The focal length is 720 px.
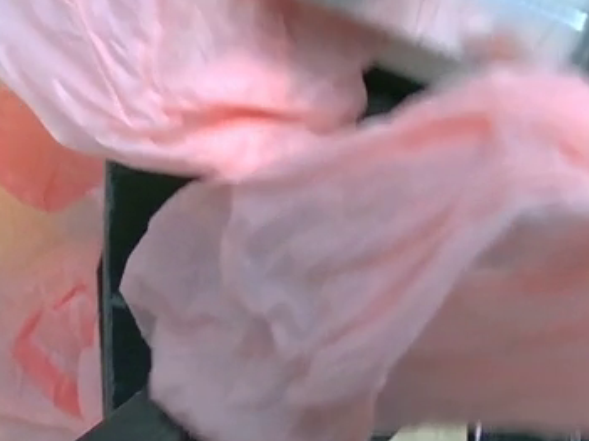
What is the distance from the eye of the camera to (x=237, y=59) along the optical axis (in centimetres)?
11.9

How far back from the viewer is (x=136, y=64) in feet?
0.376

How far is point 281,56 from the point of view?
121 millimetres

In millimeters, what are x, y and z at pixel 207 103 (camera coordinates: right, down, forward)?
(-14, -19, 116)

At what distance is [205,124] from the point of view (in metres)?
0.117

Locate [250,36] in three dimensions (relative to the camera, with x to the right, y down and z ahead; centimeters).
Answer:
(-0.7, -3.1, 12.0)

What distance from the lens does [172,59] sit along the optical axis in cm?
11.6

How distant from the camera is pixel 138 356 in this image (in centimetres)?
14.9

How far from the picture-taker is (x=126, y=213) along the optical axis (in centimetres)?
13.4

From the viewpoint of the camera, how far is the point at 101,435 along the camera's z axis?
8.6cm

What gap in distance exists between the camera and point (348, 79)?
0.405 ft
